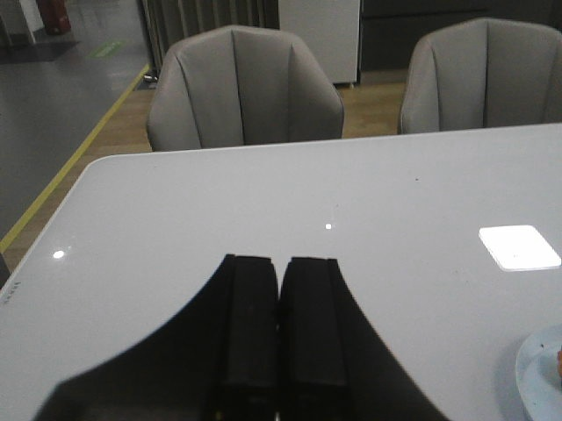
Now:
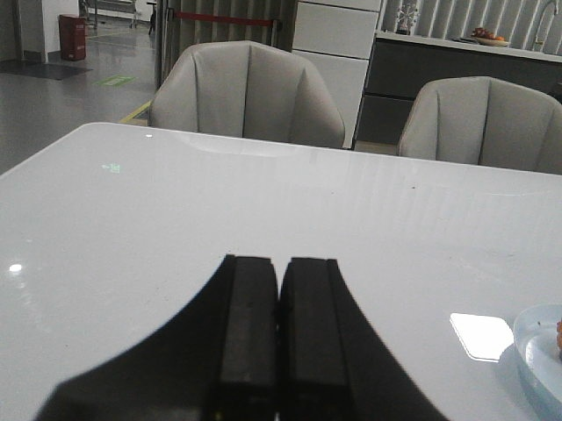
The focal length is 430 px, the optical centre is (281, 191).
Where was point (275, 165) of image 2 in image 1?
[277, 178]
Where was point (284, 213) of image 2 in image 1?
[292, 245]
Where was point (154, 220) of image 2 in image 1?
[173, 282]
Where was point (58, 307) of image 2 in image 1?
hidden
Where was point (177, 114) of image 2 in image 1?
[175, 123]
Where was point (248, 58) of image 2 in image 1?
[232, 46]
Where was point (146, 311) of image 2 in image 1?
hidden
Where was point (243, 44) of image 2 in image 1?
[224, 30]
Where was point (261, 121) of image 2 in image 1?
[258, 108]
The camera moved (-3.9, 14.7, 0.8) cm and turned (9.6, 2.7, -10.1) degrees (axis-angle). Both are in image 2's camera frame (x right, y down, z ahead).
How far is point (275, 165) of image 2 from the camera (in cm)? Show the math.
Same point in image 1: (277, 178)
Lens distortion: small
Without the rotation = (277, 178) rotated by (-9.6, -2.7, 10.1) degrees = (253, 248)
Disparity in y = 248 − 165 = 83 px
Pixels from centre = 248 − 191 = 57 px
Depth = (focal length × move down − pixels from centre × move ahead) ÷ disparity = (430 × 14.7 − 57 × 0.8) ÷ 83 = (6321 − 45.6) ÷ 83 = 6275.4 ÷ 83 = 75.6 cm
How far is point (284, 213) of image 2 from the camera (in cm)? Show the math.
Same point in image 1: (292, 245)
Lens distortion: small
Without the rotation = (292, 245) rotated by (-9.6, -2.7, 10.1) degrees = (255, 319)
Disparity in y = 319 − 213 = 106 px
Pixels from centre = 319 − 191 = 128 px
Depth = (focal length × move down − pixels from centre × move ahead) ÷ disparity = (430 × 14.7 − 128 × 0.8) ÷ 106 = (6321 − 102.4) ÷ 106 = 6218.6 ÷ 106 = 58.7 cm
